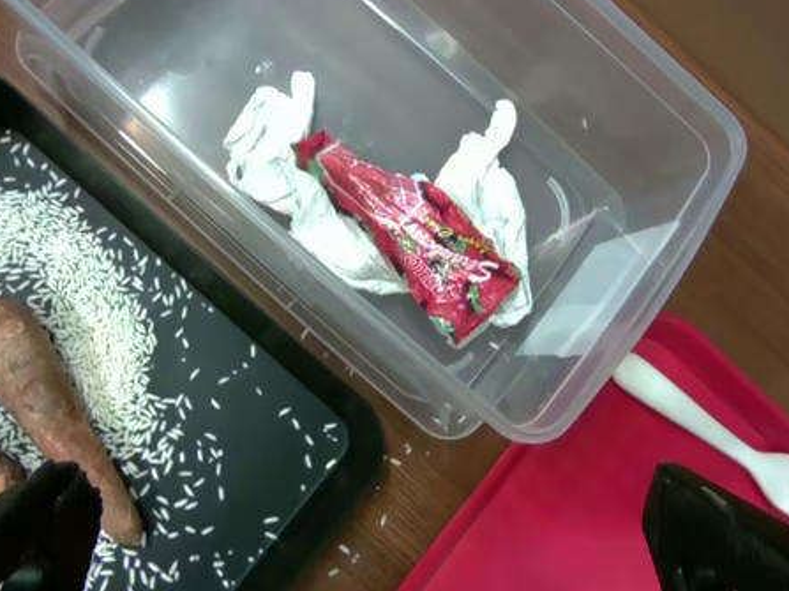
(1) Of the black tray and the brown stick, which has the smaller depth?
Solution: the brown stick
(2) Determine the distance from the red wrapper near (415, 237) to the black tray near (302, 433).
Solution: 0.12 meters
(3) How far does the red wrapper extend at its longest?
Solution: 0.13 meters
